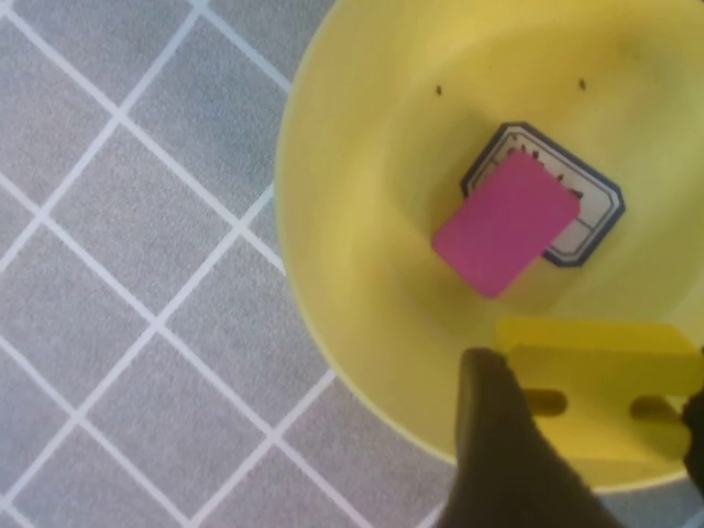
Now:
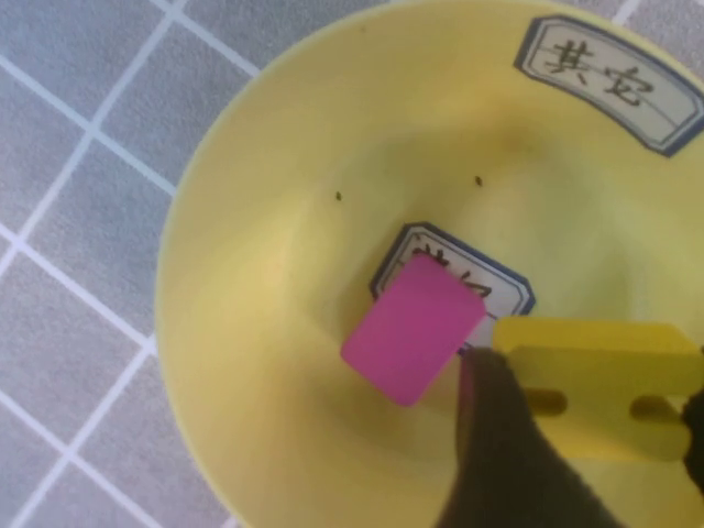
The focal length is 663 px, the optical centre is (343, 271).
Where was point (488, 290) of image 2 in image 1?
[580, 195]
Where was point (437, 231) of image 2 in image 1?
[534, 132]
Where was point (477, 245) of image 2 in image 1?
[574, 150]
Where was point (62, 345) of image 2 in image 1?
[156, 219]
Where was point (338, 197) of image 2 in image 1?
[438, 91]
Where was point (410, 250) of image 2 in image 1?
[506, 149]
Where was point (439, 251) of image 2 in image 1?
[534, 152]
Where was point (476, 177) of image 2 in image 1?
[580, 80]
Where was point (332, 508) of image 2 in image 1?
[419, 380]
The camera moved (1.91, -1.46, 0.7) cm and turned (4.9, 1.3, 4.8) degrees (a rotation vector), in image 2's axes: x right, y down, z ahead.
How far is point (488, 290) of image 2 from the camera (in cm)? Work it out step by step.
Same point in image 1: (580, 195)
Lens distortion: small
Without the rotation = (580, 195) rotated by (-4.9, -1.3, -4.8) degrees = (557, 234)
Parallax in x = 557 - 488 = 69 px
Pixels from centre = 557 - 343 = 214 px
Depth = (focal length * move right - pixels from centre * move ahead) / parallax = (663 * 1.91 - 214 * 0.7) / 69 = (1266.33 - 149.8) / 69 = 1116.53 / 69 = 16.2 cm
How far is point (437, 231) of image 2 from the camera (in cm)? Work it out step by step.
Same point in image 1: (534, 132)
Lens distortion: small
Without the rotation = (534, 132) rotated by (-4.9, -1.3, -4.8) degrees = (505, 176)
Parallax in x = 505 - 437 = 68 px
Pixels from centre = 505 - 343 = 162 px
Depth = (focal length * move right - pixels from centre * move ahead) / parallax = (663 * 1.91 - 162 * 0.7) / 68 = (1266.33 - 113.4) / 68 = 1152.93 / 68 = 17.0 cm
